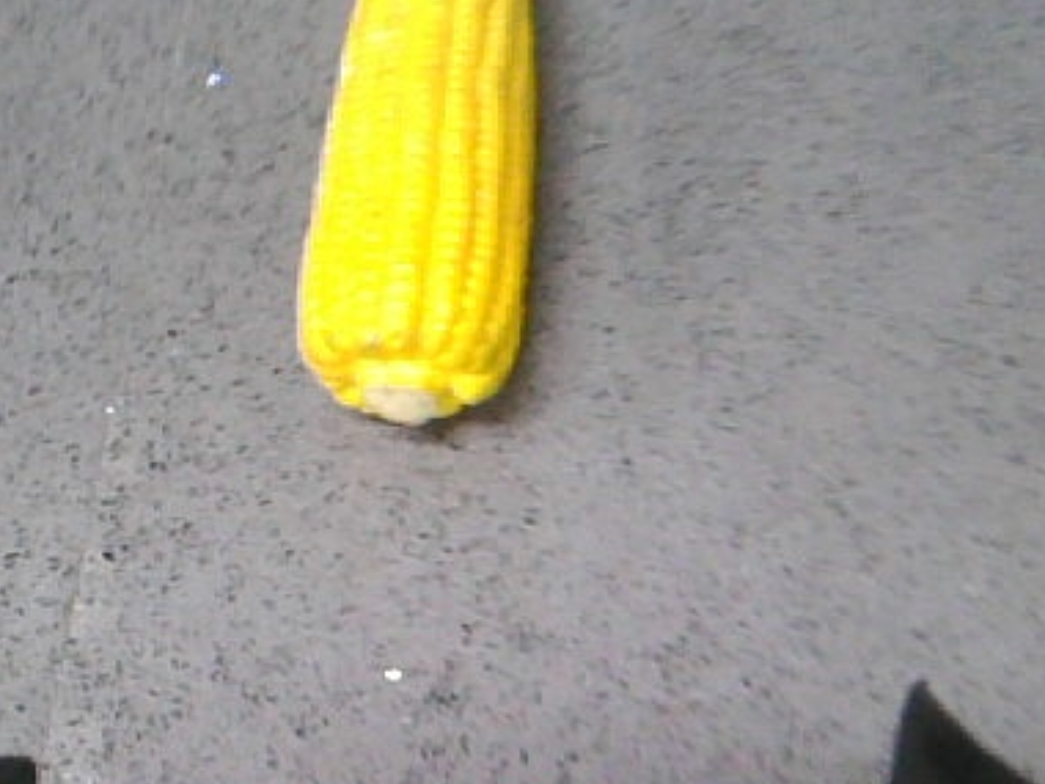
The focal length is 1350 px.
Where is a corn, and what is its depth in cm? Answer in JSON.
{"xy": [413, 259], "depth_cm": 29.6}
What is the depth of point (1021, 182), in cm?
35.7
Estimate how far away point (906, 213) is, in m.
0.353
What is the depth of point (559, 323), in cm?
34.0
